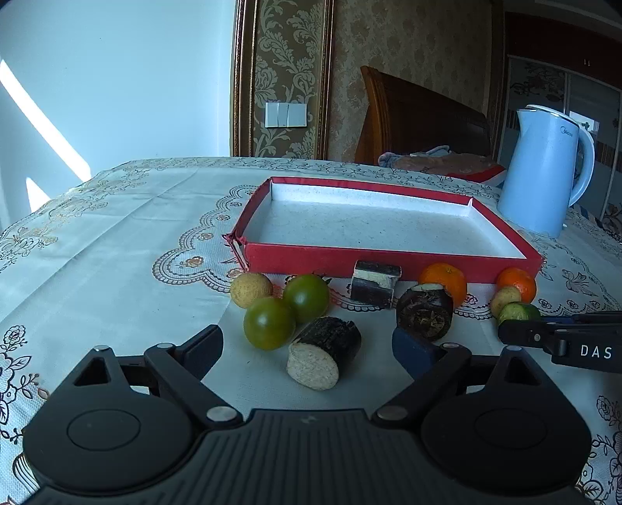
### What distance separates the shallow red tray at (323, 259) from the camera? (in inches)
9.2 inches

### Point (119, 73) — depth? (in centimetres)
59.2 centimetres

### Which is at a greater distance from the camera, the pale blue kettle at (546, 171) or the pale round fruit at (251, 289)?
the pale blue kettle

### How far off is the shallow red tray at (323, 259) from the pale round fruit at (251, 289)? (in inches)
2.5 inches

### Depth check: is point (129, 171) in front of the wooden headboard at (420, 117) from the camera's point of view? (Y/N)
Y

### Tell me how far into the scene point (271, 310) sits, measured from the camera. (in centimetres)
17.2 centimetres

